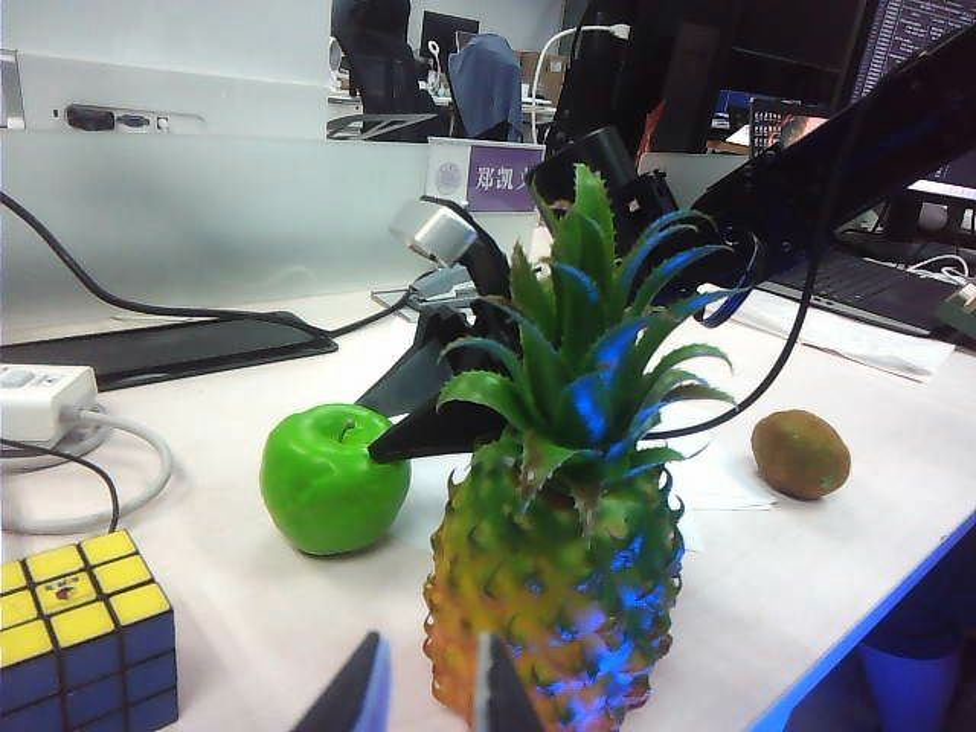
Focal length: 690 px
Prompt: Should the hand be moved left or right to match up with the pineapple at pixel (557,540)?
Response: right

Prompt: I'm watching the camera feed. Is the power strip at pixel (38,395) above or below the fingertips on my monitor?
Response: above

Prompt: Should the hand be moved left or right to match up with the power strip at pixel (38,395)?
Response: left

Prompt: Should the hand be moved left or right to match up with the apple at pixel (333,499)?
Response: left

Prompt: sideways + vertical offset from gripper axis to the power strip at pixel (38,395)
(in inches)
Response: 10.5 left, then 5.3 down

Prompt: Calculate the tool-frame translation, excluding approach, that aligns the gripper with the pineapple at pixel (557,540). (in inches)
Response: 1.1 right, then 3.5 down

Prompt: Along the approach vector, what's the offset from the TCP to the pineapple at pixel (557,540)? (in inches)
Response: 4.5

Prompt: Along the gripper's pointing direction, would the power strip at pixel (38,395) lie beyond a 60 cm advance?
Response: no

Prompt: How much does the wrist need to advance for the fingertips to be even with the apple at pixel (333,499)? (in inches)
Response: 8.1

